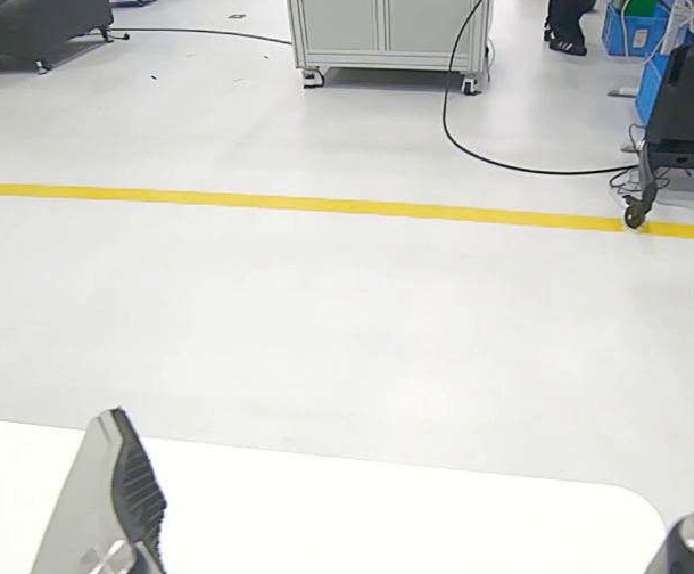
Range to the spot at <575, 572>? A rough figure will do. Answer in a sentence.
In this image, the depth of the spot at <575, 572> is roughly 29 cm.

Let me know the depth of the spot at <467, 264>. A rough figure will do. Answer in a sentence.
Along the camera's viewing axis, the spot at <467, 264> is 161 cm out.

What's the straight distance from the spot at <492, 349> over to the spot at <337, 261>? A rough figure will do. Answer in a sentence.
In the real scene, the spot at <492, 349> and the spot at <337, 261> are separated by 58 cm, point to point.

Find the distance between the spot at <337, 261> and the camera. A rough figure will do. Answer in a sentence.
From where the picture was taken, the spot at <337, 261> is about 168 cm away.

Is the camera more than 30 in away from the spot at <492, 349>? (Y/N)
Y

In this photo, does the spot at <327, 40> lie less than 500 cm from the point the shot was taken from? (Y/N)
Y

